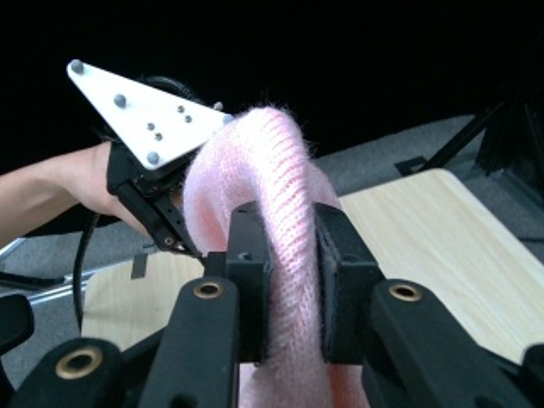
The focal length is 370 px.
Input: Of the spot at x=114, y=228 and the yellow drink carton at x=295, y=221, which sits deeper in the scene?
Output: not in frame
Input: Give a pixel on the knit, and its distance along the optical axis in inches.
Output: x=281, y=255, 3.3 inches
